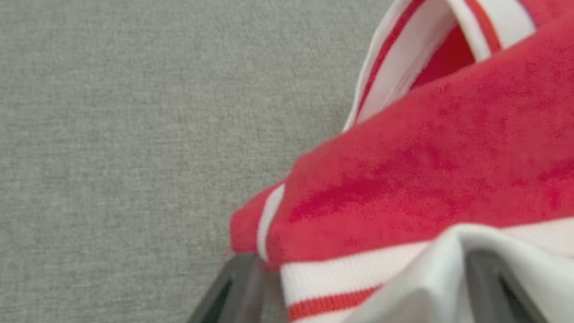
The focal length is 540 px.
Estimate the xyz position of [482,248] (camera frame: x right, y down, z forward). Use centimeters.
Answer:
(3.9, 1.7, 10.1)

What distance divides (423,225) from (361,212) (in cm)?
1.5

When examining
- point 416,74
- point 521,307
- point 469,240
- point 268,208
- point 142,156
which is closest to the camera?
point 521,307

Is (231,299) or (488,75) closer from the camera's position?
(231,299)

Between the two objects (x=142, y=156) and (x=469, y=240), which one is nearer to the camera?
(x=469, y=240)

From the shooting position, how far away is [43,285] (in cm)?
15.2

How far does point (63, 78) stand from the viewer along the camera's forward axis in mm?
215

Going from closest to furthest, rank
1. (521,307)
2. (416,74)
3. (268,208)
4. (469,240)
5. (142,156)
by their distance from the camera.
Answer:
1. (521,307)
2. (469,240)
3. (268,208)
4. (416,74)
5. (142,156)

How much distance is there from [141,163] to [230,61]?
0.07m

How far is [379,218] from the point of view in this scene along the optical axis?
0.397 ft

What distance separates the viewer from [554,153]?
0.389 ft

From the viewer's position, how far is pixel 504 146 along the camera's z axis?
120 mm

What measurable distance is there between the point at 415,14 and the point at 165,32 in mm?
121

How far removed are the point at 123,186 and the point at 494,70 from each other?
11.7 centimetres

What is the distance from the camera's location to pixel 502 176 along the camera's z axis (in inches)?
4.73

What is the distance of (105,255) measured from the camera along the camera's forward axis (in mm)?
159

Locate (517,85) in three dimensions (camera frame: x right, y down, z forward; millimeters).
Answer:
(53, -18, 120)

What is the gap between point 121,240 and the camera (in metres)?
0.16

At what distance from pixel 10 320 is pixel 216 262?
0.05 m

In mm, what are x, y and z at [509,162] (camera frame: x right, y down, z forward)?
(52, 0, 120)

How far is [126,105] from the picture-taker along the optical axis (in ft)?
0.67

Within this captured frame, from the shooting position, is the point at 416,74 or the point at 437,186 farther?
the point at 416,74

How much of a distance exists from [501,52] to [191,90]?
0.12 metres
